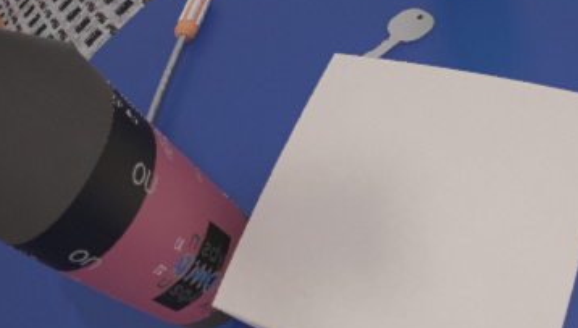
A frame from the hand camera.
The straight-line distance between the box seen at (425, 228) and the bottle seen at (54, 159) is 0.12 m.
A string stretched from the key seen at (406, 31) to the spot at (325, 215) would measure 0.14 m.
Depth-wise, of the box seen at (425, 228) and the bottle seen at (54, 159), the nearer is the bottle.
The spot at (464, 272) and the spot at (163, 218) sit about 0.11 m from each other.
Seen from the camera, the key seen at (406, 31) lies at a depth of 0.28 m.
